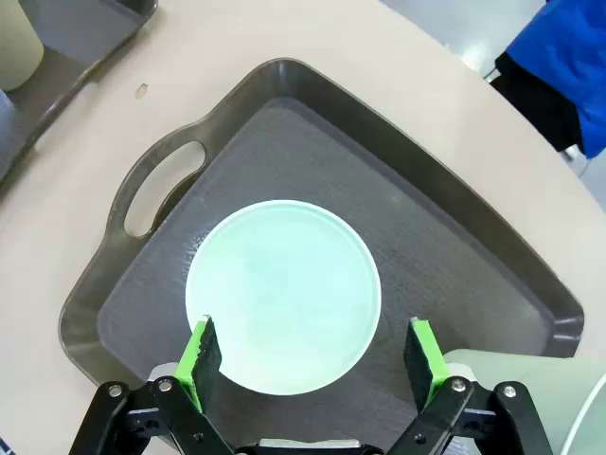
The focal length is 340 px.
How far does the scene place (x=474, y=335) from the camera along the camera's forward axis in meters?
0.261

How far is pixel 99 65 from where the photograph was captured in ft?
0.840

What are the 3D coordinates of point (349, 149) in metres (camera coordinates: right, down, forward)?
(0.035, -0.070, 0.273)

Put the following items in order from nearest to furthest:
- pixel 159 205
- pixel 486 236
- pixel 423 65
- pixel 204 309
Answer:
pixel 204 309 → pixel 159 205 → pixel 486 236 → pixel 423 65

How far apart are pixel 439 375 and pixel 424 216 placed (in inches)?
7.56

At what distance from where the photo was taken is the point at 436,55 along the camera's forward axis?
1.013 ft

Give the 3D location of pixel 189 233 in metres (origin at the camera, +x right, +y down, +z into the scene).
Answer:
(-0.086, -0.001, 0.244)

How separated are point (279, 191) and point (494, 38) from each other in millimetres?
1499

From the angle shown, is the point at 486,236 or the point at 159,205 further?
the point at 486,236

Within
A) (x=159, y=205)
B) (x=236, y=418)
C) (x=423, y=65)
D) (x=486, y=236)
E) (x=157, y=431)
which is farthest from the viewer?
(x=423, y=65)

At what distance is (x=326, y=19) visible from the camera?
0.297 metres

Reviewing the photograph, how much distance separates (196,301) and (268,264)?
47 millimetres

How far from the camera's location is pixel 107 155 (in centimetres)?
24.7

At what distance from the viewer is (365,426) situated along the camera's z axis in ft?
0.776

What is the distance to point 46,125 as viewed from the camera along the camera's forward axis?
24.0 centimetres

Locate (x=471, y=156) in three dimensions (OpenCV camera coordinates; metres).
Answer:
(0.155, -0.074, 0.293)

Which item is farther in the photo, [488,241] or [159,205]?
[488,241]

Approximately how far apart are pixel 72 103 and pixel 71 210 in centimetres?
10.4

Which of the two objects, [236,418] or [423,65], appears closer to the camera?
[236,418]

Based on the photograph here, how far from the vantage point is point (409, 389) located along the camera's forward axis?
0.246 m

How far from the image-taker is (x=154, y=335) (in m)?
0.228

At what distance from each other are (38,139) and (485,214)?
402mm

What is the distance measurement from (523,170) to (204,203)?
30.7 centimetres
